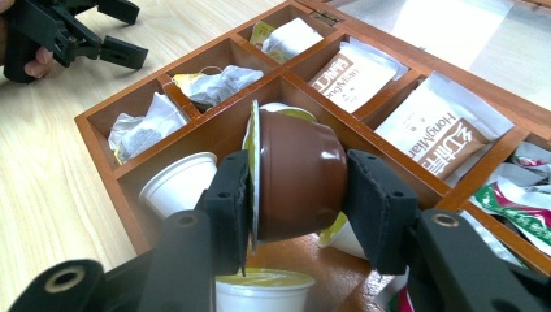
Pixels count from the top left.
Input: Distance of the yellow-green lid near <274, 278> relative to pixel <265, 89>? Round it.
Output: 12 cm
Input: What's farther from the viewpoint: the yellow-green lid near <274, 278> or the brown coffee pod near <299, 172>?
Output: the yellow-green lid
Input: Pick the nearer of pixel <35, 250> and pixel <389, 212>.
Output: pixel <389, 212>
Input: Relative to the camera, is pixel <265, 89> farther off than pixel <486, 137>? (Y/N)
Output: Y
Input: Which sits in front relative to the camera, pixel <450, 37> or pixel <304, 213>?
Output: pixel <304, 213>
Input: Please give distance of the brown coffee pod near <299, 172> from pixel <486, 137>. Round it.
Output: 13 cm
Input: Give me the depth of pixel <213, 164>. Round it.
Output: 18 cm
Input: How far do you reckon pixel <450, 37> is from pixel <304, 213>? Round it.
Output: 27 cm
